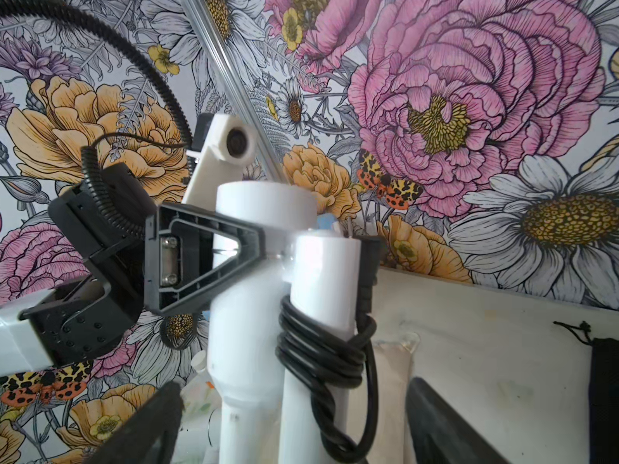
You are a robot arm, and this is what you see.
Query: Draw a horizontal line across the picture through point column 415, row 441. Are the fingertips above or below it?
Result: Above
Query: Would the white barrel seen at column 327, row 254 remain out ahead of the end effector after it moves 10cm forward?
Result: No
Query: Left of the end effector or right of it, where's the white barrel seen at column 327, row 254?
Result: Right
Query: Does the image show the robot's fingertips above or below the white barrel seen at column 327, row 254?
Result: Below
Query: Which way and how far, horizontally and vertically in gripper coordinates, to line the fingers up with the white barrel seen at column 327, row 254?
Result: 1.6cm to the right; 2.9cm up
